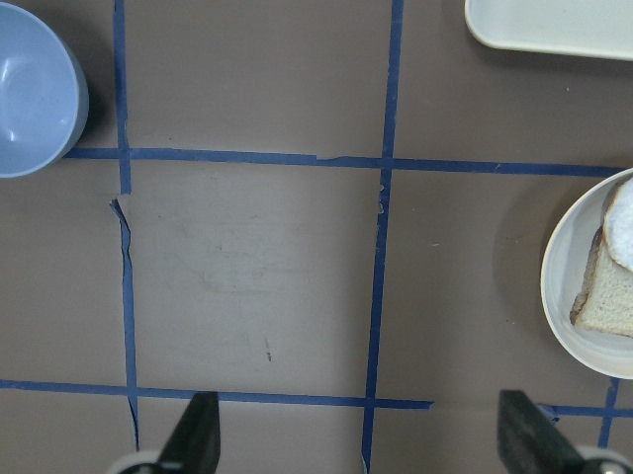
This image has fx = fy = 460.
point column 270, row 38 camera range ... 40.1 cm
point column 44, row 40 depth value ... 38.5 cm
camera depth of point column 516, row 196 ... 42.3 cm
